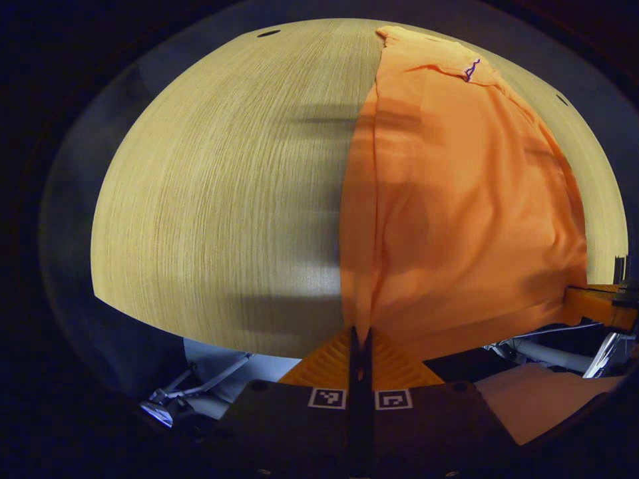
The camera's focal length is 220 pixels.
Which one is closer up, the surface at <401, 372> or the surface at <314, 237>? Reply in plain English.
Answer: The surface at <401, 372> is closer.
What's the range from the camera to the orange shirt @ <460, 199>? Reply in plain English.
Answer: Its depth is about 14.3 cm.
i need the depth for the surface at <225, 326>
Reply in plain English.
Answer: It's 16.4 cm away.
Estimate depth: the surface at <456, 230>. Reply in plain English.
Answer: I'd estimate 14.0 cm.
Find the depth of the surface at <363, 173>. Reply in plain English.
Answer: That's 15.4 cm.
